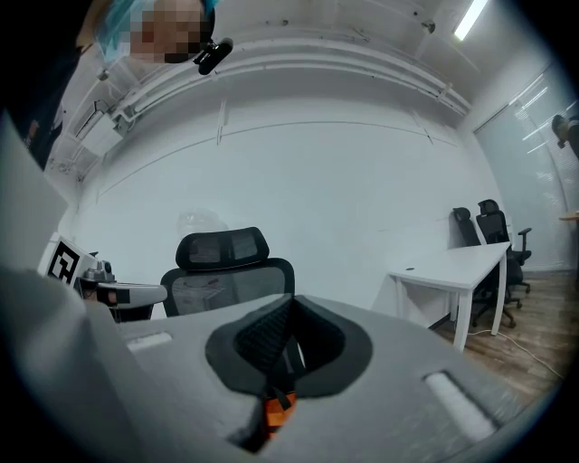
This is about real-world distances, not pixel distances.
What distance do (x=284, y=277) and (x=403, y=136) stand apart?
76.15 inches

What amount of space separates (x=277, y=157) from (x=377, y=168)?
88.6 centimetres

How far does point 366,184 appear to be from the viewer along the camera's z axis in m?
1.016

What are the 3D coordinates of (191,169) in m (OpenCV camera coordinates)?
(-0.927, -0.537, 1.044)

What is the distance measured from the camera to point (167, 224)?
0.947m

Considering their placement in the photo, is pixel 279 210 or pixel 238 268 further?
pixel 279 210

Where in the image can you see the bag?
[277,410]

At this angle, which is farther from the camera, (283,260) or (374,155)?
(374,155)

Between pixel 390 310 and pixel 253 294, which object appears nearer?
pixel 253 294

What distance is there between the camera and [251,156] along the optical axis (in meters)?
1.057

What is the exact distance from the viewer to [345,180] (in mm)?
1020

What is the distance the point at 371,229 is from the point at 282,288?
0.798 m

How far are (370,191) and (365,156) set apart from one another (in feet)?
1.141

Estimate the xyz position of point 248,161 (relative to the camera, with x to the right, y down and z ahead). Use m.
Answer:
(-0.361, -0.553, 1.049)

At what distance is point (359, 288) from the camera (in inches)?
34.21

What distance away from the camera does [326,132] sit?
111.2 cm

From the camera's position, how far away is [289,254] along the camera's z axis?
0.916 meters

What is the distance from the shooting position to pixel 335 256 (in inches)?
35.98
